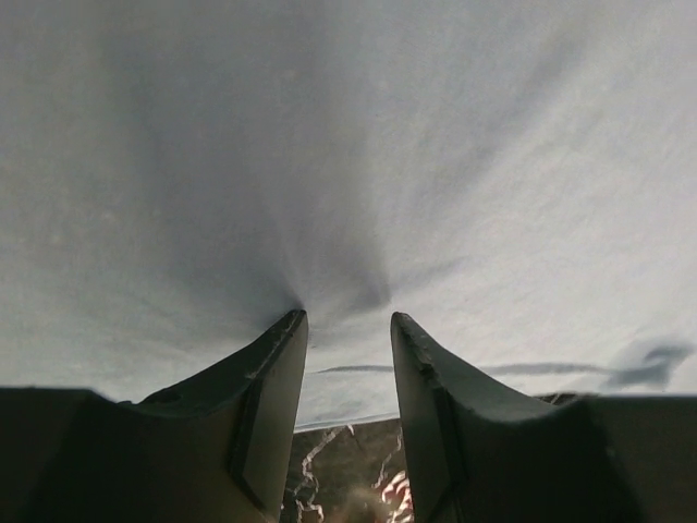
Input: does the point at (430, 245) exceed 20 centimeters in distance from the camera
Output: No.
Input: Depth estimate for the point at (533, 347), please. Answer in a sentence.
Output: Looking through the camera, the point at (533, 347) is about 22.3 centimeters away.
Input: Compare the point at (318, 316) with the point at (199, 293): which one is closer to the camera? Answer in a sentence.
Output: Between the point at (318, 316) and the point at (199, 293), the one closer to the camera is the point at (199, 293).
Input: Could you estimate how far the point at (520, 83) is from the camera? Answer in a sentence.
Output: The camera's distance to the point at (520, 83) comes out to 12.2 centimeters.
